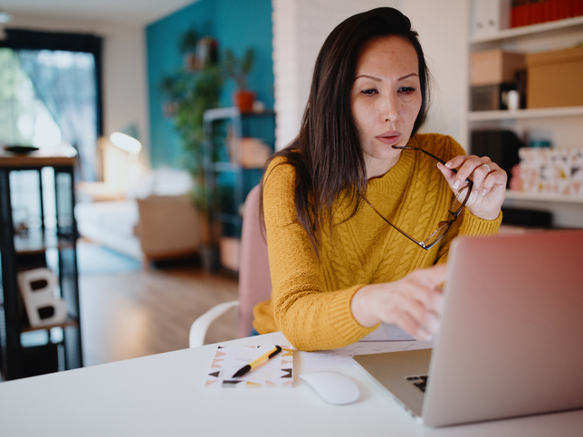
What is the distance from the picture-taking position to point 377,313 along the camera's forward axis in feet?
2.41

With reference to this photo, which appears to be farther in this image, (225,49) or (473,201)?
(225,49)

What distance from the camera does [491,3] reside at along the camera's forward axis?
2606 millimetres

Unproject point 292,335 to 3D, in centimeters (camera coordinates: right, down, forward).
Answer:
(0, 20, 89)

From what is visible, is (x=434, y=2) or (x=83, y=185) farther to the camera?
(x=83, y=185)

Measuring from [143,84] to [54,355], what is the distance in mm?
5713

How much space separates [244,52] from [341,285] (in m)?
4.26

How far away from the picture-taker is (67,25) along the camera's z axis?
267 inches

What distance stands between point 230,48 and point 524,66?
3.30 metres

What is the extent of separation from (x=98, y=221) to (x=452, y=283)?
5657mm

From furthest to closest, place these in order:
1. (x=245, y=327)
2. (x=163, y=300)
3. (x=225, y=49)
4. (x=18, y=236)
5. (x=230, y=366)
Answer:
(x=225, y=49) → (x=163, y=300) → (x=18, y=236) → (x=245, y=327) → (x=230, y=366)

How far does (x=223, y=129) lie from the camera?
5.27 meters

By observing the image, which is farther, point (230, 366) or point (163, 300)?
point (163, 300)

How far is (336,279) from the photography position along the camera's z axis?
1.19 meters

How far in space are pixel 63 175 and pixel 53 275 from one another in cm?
45

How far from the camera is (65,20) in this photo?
676 cm

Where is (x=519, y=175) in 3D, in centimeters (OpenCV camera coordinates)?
(117, -22, 270)

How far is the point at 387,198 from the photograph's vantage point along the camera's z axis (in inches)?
49.0

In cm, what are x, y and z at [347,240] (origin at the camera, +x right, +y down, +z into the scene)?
(13, 5, 119)

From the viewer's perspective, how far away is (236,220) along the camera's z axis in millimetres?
4647

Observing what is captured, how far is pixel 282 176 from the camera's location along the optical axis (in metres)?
1.13

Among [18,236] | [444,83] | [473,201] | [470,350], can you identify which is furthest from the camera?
[444,83]

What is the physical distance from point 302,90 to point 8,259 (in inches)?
69.8
